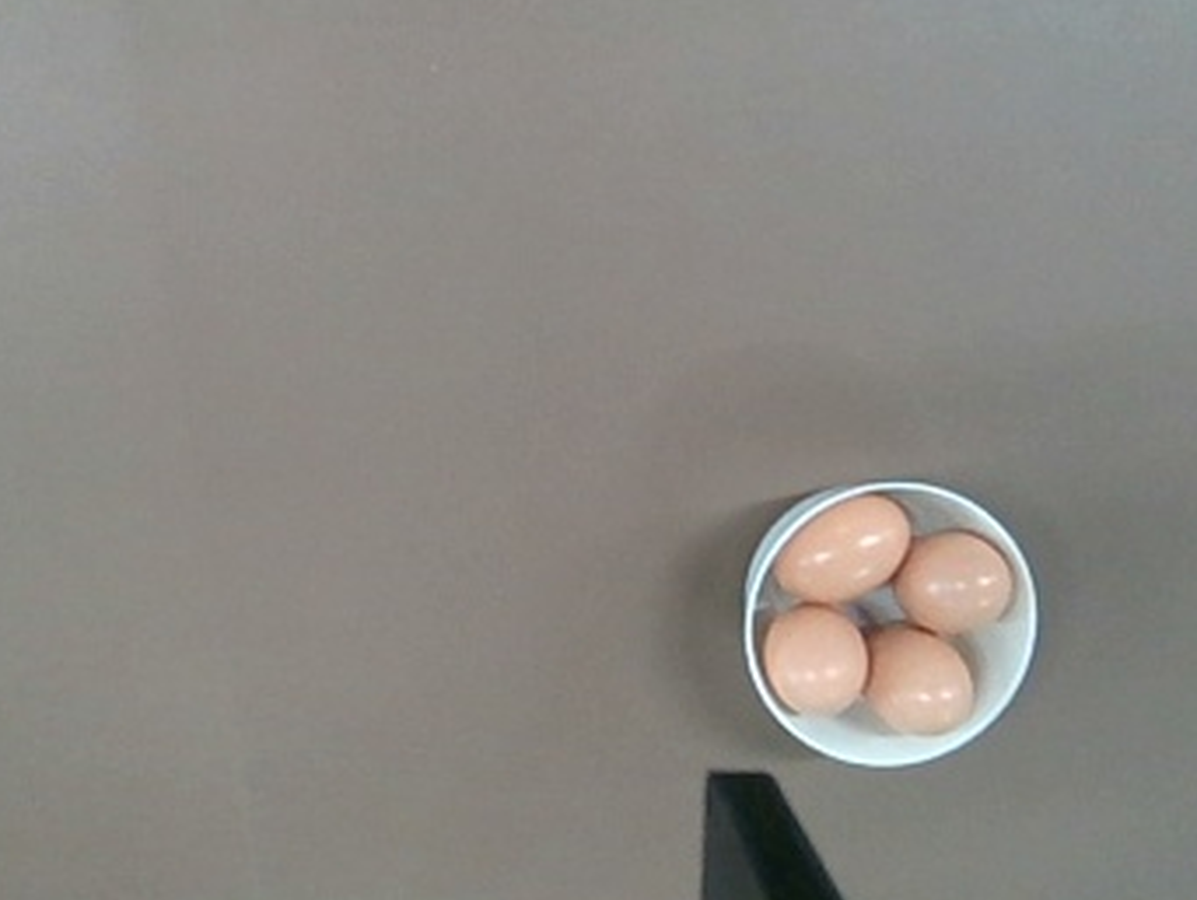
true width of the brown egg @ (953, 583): 4 centimeters
